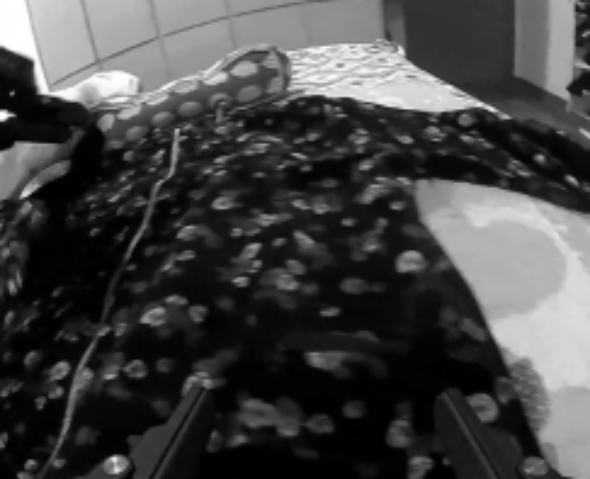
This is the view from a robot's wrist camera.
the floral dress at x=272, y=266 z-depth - 224 mm
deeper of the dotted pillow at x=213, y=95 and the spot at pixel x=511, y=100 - the spot at pixel x=511, y=100
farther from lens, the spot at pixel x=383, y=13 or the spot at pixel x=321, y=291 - the spot at pixel x=383, y=13
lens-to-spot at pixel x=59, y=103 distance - 215 mm
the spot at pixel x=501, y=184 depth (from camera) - 265 mm
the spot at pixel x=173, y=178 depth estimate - 390 mm
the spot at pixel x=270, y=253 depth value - 235 mm
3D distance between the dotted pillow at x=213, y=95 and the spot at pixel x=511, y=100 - 2564 mm
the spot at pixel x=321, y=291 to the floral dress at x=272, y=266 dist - 36 mm
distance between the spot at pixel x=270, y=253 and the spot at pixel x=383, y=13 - 2460 mm
